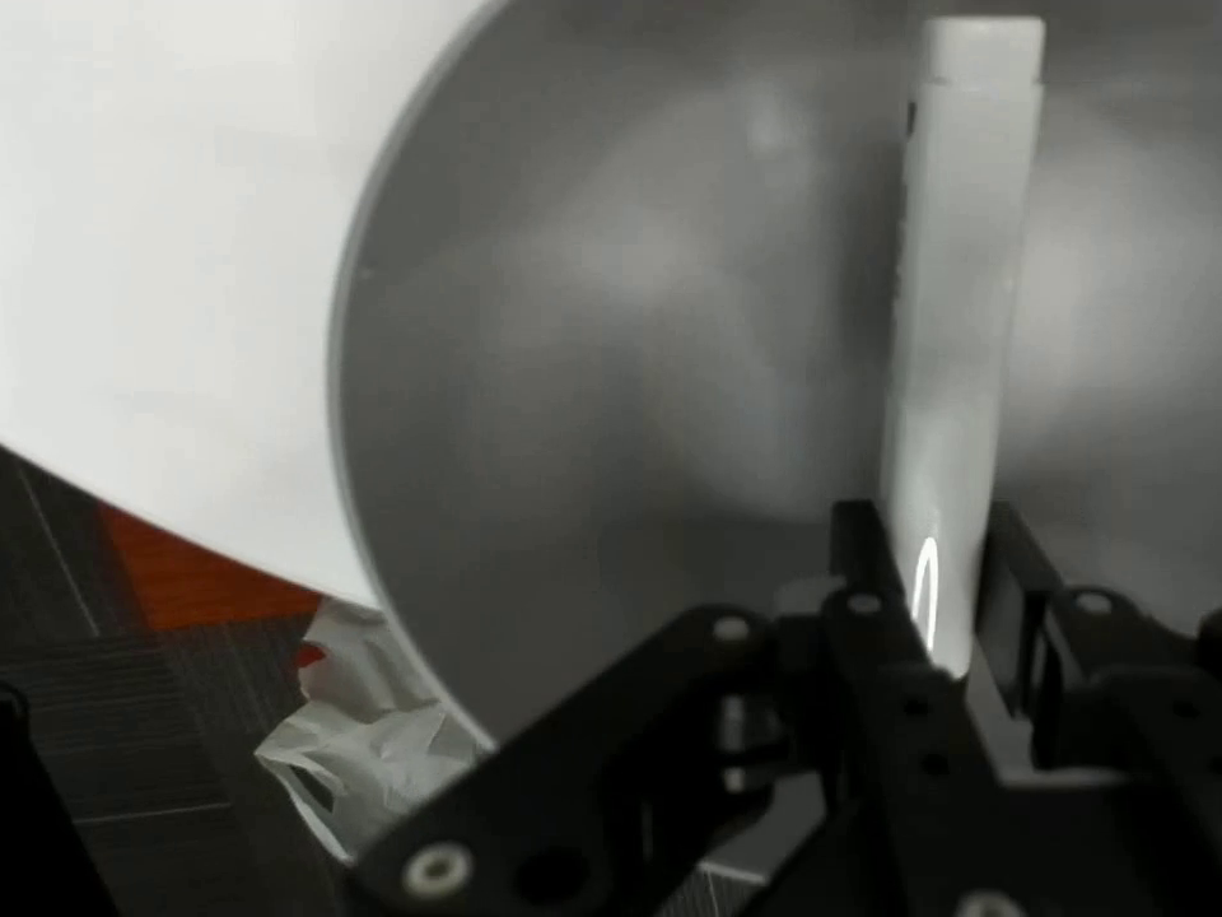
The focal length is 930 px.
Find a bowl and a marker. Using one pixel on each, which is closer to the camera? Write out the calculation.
Bowl: at (540, 395), depth ~ 17.3 cm
Marker: at (962, 280), depth ~ 14.0 cm
Depths: 14.0 < 17.3
Closer to the camera: marker
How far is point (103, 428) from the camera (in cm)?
20.7
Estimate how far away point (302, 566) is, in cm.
22.3
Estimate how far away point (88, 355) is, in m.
0.200
